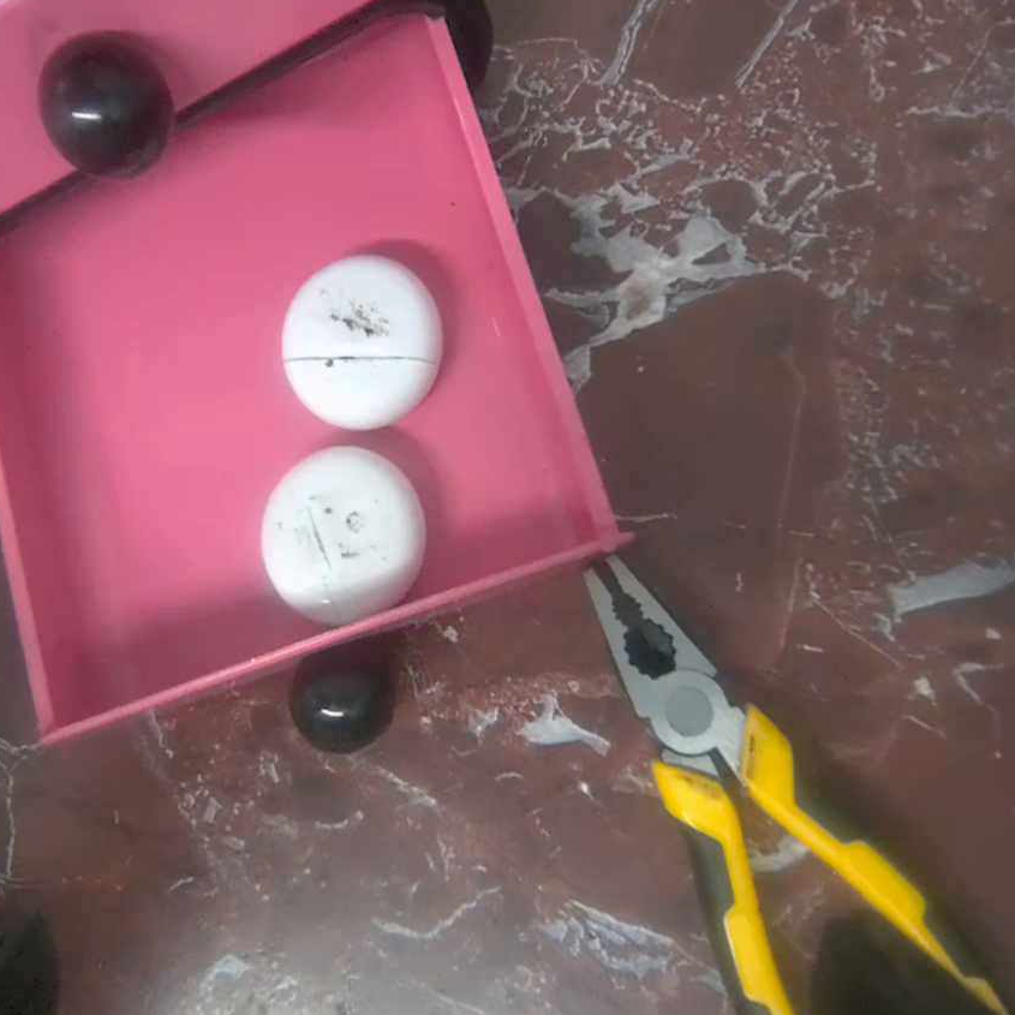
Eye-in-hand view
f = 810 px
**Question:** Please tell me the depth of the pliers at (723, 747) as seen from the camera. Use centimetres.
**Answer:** 21.3 centimetres

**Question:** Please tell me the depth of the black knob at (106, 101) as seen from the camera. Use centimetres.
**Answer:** 18.8 centimetres

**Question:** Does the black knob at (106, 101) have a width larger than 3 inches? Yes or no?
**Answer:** no

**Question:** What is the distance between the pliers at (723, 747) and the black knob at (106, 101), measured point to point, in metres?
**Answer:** 0.214 metres

